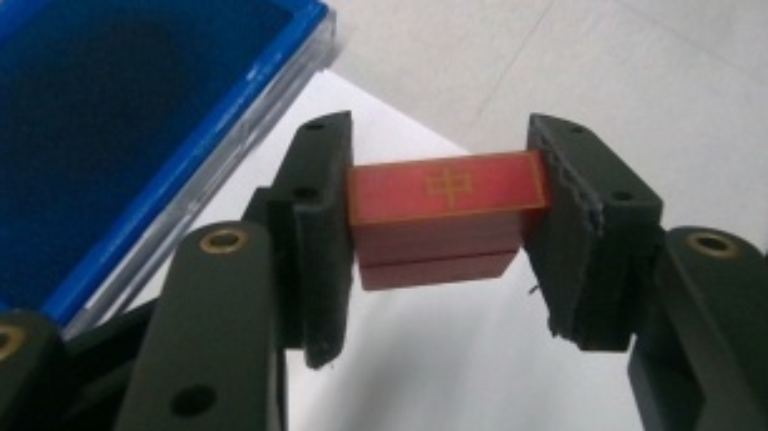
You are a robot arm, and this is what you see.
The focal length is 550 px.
Not the length, the width: how wide is the red stamp block? [centimeters] Answer: 3.4 centimetres
How far apart are the blue ink tray located at (58, 136) and the white sheet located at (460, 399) in real space, point to point? [centimeters] Answer: 13.4 centimetres
Depth estimate for the red stamp block, please. [centimeters] Answer: 9.7 centimetres
